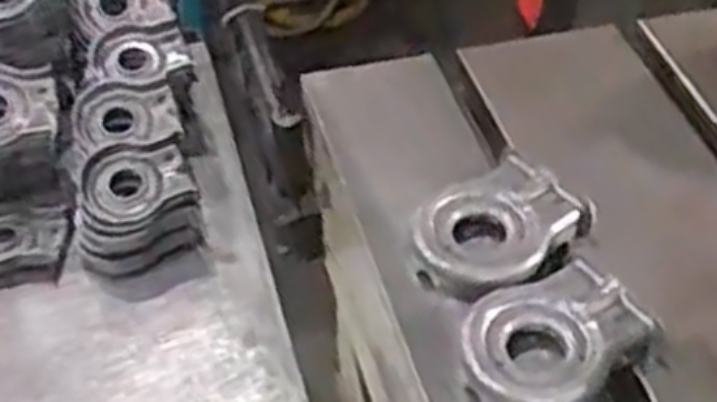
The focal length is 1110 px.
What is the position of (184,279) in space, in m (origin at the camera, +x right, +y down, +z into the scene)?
(-0.203, 0.092, 1.304)

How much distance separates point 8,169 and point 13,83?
4.12 inches

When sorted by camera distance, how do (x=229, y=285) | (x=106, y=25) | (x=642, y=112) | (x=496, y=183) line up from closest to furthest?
1. (x=496, y=183)
2. (x=642, y=112)
3. (x=229, y=285)
4. (x=106, y=25)

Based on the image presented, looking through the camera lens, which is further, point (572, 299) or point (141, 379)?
point (141, 379)

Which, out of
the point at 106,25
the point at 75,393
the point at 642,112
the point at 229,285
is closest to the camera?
the point at 642,112

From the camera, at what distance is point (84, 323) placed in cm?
122.9

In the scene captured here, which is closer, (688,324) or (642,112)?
(688,324)

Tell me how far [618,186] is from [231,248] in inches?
23.39

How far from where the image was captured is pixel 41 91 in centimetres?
132.6

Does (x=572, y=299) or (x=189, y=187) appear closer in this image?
(x=572, y=299)

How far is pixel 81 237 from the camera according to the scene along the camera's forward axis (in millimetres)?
1302

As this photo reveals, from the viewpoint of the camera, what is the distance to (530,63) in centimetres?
104.8

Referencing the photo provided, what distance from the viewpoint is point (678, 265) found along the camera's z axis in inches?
30.06

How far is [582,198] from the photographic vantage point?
0.81m

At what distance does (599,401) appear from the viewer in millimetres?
691

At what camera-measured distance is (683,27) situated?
99.4cm

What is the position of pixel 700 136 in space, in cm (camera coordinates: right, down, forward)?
(28.3, -5.3, 90.9)

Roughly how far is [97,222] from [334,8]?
1762mm

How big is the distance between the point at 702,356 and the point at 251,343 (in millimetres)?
588

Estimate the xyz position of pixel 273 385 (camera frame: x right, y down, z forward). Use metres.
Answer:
(-0.089, 0.194, 1.169)

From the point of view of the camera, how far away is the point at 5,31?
1.41 m

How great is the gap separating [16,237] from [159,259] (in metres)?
0.18

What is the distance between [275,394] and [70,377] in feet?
0.70
